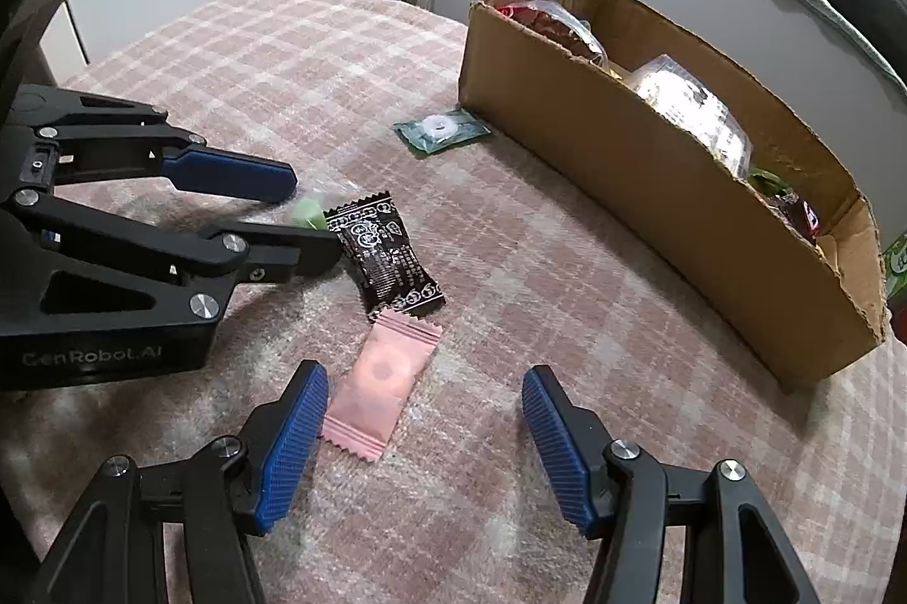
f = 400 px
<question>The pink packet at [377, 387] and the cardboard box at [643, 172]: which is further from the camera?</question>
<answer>It's the cardboard box.</answer>
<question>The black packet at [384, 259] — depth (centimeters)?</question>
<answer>14.2cm, roughly.</answer>
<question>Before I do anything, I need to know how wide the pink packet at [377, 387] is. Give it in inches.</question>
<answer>I'd say 0.8in.</answer>
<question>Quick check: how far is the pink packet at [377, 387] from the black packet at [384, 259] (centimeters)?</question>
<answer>Roughly 4.6cm in a straight line.</answer>
